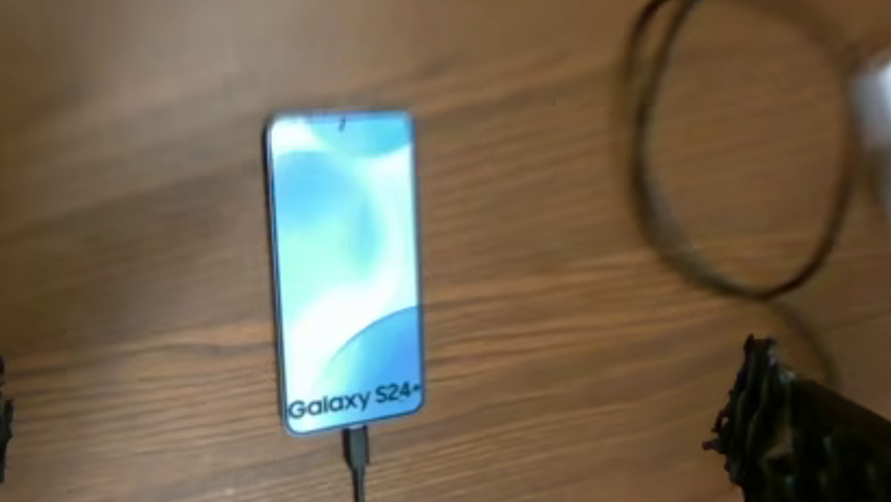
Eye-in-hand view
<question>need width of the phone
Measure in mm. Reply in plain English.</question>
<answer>Edge to edge, the phone spans 73 millimetres.</answer>
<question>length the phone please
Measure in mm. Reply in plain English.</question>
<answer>At its longest, the phone measures roughly 158 millimetres.</answer>
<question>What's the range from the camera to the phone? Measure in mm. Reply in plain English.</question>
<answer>As far as I can tell, the phone is 346 millimetres from the camera.</answer>
